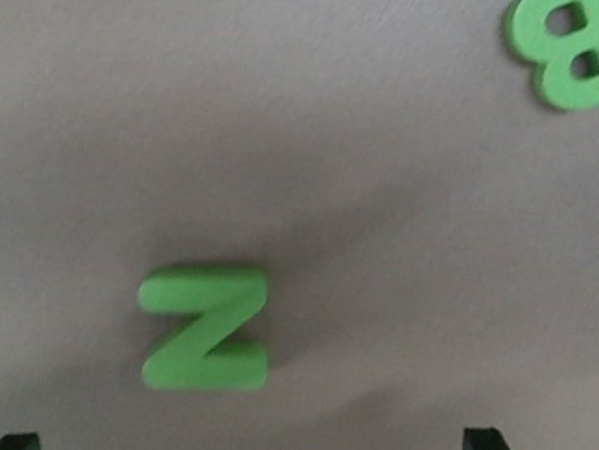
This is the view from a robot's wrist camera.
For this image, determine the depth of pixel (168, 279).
Around 0.178 m.

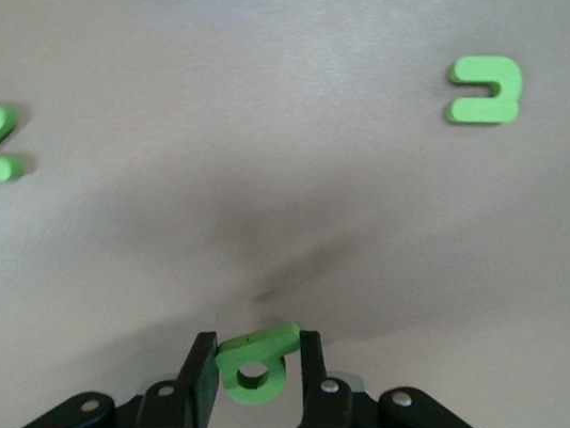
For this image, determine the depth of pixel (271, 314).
Around 0.177 m.

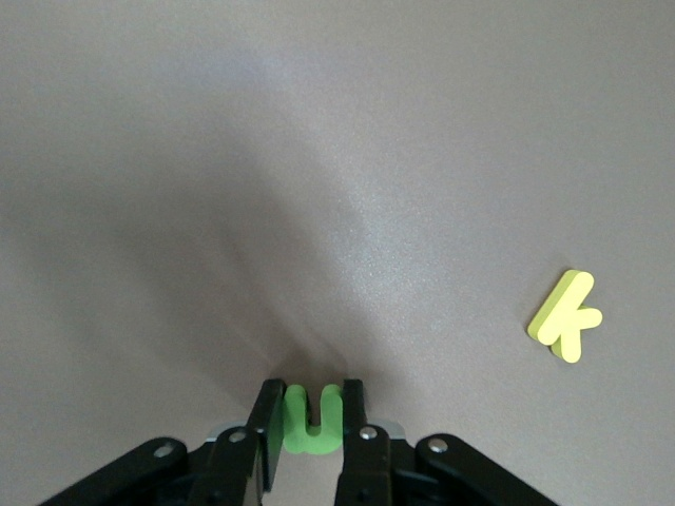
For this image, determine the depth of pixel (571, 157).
Around 0.163 m.

